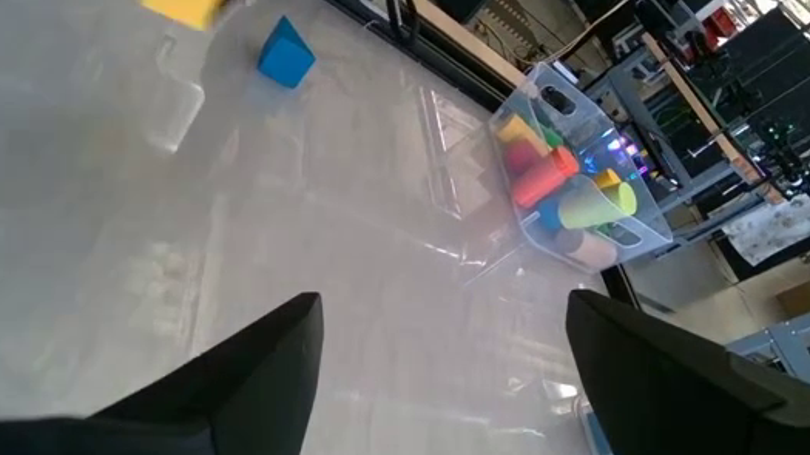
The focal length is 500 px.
width of the blue block at pixel (287, 57) (cm)	3.1
